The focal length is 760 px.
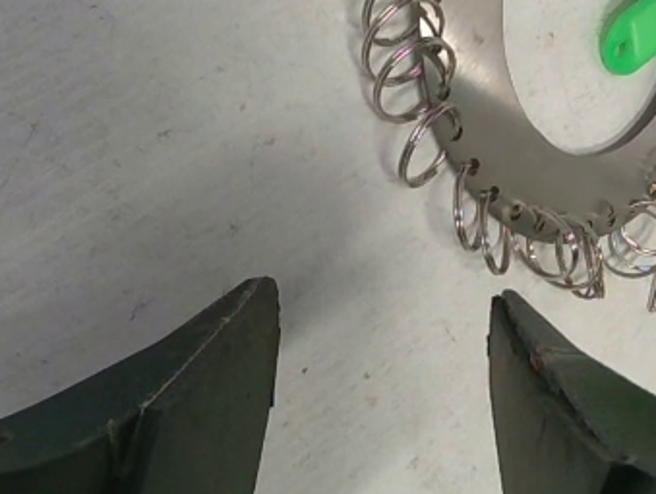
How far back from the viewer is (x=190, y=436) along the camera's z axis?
0.318 ft

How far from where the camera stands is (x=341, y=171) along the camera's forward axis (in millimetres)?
176

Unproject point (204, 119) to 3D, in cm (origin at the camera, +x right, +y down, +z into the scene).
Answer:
(-2.5, -2.6, 15.6)

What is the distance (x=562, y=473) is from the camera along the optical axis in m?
0.078

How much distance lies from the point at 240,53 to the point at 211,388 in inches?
3.05

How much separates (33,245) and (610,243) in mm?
174

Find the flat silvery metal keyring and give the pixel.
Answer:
(473, 51)

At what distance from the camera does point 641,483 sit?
0.055 m

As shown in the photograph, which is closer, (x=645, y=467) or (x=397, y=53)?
(x=645, y=467)

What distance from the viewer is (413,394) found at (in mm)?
204

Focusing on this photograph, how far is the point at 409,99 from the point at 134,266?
0.247ft

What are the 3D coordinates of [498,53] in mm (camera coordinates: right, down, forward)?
(45, -51, 195)

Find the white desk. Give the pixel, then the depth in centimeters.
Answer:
[24, 90], 13.7 centimeters

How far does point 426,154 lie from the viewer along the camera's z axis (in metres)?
0.190

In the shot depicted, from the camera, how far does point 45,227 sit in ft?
0.470

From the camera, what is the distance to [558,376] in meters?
0.095

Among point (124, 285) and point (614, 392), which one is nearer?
point (614, 392)

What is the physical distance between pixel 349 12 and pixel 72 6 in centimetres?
6.0
